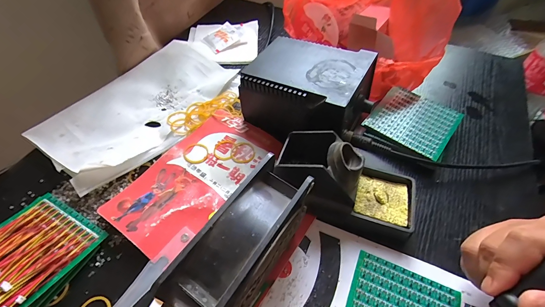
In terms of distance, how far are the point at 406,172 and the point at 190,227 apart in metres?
0.266

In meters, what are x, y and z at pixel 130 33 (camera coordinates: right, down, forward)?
(-0.220, -0.187, 0.424)

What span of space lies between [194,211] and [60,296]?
0.143 m

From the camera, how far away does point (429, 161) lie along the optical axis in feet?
1.071

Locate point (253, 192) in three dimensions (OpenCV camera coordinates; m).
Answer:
(-0.013, 0.027, 0.191)

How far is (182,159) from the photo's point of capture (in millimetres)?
340

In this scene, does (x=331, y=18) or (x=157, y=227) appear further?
(x=331, y=18)

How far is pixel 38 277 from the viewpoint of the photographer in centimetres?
24.5

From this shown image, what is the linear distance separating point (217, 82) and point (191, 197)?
203mm

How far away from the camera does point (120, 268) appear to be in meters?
0.272

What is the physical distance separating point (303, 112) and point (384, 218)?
146 millimetres

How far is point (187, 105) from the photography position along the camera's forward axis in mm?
406

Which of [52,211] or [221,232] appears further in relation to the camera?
[52,211]

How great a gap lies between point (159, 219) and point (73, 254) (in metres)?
0.083

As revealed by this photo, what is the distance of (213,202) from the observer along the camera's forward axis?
308 mm

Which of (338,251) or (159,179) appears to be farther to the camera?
(159,179)

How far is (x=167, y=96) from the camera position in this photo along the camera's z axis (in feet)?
1.361

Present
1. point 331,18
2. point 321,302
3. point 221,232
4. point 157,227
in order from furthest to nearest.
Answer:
point 331,18, point 157,227, point 321,302, point 221,232

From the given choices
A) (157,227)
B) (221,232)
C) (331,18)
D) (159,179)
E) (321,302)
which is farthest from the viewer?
(331,18)

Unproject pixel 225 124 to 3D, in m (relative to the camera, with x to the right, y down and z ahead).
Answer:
(-0.066, -0.040, 0.378)

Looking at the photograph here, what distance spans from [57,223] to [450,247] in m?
0.451

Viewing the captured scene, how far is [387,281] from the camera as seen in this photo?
0.857 ft

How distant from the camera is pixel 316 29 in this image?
44.6cm
